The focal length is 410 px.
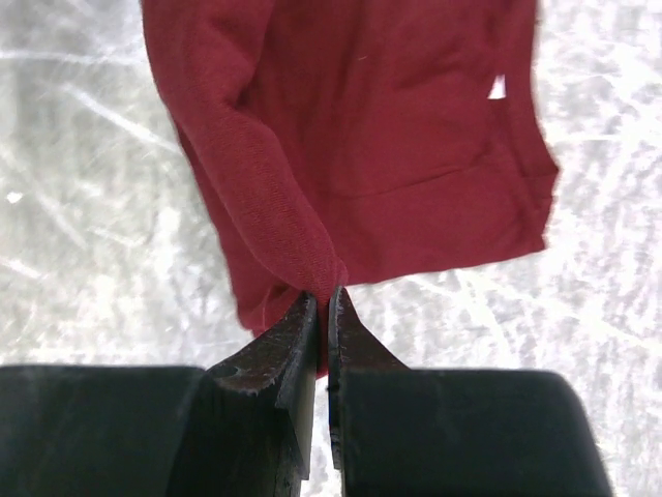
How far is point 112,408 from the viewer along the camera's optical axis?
3.2 centimetres

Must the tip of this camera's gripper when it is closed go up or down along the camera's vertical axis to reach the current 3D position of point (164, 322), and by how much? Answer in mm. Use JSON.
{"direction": "down", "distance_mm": 40}

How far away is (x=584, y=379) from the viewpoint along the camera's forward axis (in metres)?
0.376

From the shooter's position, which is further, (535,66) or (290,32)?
(535,66)

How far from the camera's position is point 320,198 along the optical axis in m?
0.294

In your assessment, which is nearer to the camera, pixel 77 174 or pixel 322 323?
pixel 322 323

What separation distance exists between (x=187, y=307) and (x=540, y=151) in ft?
0.965

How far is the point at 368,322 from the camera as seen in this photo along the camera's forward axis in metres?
0.331

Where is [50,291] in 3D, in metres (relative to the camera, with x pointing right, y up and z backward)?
(-0.209, -0.033, -0.291)

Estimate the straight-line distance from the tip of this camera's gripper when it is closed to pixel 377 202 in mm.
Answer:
163

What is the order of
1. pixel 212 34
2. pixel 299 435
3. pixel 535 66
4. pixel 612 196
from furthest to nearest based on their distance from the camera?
pixel 612 196
pixel 535 66
pixel 212 34
pixel 299 435

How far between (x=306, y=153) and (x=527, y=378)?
266 millimetres

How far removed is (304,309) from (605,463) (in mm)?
449

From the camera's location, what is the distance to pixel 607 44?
30.3cm

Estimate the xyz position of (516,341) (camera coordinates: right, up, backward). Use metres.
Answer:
(0.156, -0.083, -0.356)

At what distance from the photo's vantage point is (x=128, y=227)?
288mm

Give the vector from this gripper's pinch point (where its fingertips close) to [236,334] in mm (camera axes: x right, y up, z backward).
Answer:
(-75, -51, -169)

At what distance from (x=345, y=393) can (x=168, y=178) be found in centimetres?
28.4

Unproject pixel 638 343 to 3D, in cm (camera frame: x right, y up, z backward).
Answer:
(28.0, -9.0, -37.5)

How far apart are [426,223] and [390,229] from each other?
0.028m

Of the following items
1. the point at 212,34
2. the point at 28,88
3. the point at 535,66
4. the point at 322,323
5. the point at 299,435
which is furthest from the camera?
the point at 535,66

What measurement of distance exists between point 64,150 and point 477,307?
0.330 metres

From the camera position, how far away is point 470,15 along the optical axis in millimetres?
276

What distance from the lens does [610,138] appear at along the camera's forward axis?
12.65 inches

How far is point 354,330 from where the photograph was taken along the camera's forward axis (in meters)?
0.101

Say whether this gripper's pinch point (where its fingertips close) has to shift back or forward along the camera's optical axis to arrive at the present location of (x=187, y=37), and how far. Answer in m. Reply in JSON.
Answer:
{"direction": "forward", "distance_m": 0.032}

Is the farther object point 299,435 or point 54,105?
point 54,105
